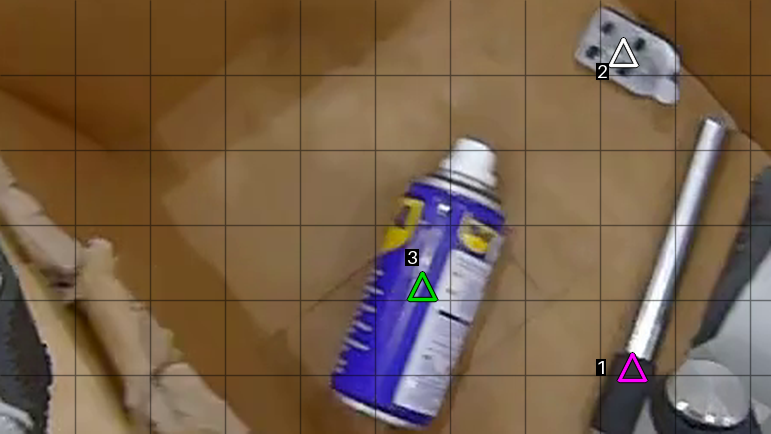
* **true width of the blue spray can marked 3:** 43 millimetres
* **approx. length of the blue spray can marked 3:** 115 millimetres
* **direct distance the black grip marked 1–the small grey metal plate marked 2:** 130 millimetres
